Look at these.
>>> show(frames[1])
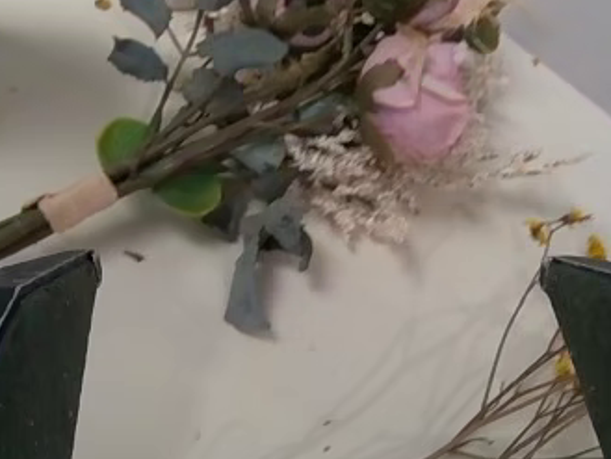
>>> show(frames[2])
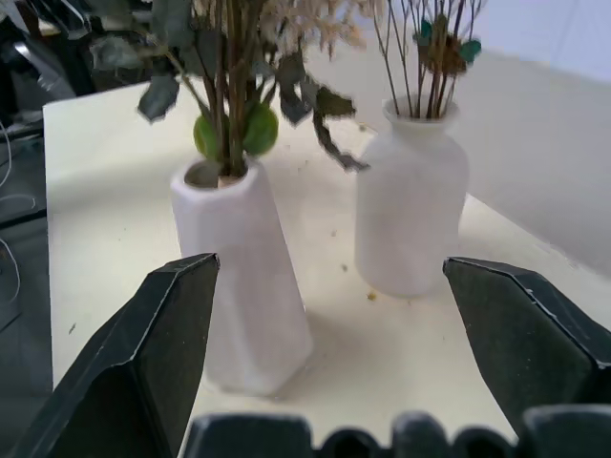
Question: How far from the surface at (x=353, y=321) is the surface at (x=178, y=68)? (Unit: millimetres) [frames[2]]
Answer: Straight line: 226 mm.

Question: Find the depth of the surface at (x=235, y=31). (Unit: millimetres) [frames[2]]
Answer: I'd say 164 mm.

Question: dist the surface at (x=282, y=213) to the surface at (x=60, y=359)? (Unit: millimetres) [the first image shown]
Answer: Somewhere around 188 mm.

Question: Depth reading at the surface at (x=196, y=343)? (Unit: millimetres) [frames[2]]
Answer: Roughly 82 mm.

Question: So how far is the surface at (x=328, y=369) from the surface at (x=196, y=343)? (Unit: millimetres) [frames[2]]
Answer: About 210 mm.

